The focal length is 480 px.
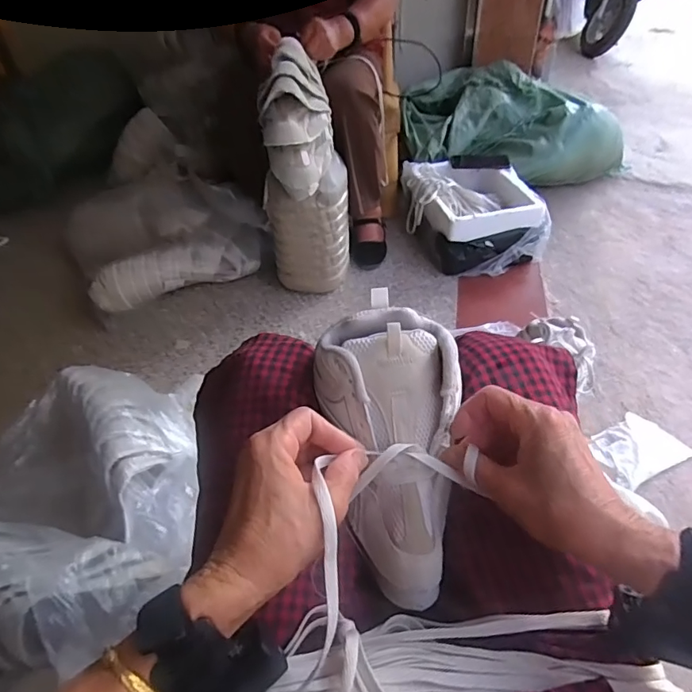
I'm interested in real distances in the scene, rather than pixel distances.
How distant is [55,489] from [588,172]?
5.259ft

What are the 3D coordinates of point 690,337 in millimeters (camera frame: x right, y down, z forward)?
(815, -20, 1143)

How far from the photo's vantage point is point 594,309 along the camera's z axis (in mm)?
1201

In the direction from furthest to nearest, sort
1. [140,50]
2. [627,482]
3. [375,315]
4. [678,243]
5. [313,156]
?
[140,50] → [678,243] → [313,156] → [627,482] → [375,315]

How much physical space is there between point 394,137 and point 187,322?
0.76m

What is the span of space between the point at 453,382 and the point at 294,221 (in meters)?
0.83

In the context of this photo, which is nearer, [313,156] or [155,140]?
[313,156]

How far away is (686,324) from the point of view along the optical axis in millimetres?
1176

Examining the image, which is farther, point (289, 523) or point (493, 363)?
point (493, 363)

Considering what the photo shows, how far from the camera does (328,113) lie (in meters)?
1.03

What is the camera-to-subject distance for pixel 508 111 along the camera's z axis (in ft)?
4.89

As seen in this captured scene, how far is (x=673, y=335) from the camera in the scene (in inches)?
45.16

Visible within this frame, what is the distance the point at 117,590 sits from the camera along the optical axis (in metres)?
0.60

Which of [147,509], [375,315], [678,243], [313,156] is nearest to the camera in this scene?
[375,315]

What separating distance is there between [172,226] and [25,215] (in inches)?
26.78

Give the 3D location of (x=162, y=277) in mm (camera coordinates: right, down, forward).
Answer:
(-456, -170, 1199)

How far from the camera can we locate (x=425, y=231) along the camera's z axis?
131.8 centimetres

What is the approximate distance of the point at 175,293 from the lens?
1.28 meters

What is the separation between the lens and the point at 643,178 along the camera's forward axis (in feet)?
5.70

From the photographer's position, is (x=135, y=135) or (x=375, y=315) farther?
(x=135, y=135)

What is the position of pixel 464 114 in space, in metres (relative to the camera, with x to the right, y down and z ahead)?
(0.362, -0.706, 1.474)

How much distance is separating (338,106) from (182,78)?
80.9 centimetres

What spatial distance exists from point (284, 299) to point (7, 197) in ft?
3.60
